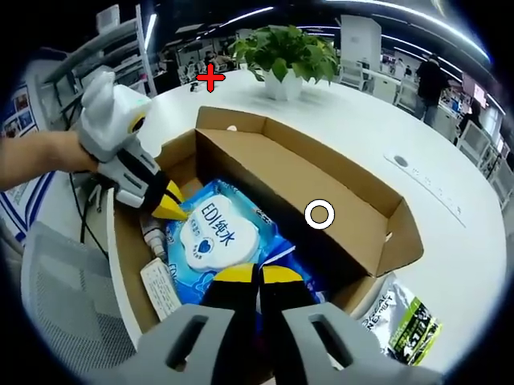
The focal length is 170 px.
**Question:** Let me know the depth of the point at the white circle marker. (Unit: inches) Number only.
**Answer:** 5.2

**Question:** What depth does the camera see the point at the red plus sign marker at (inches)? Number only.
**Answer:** 37.0

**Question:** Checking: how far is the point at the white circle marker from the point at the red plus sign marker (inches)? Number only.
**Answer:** 46.8

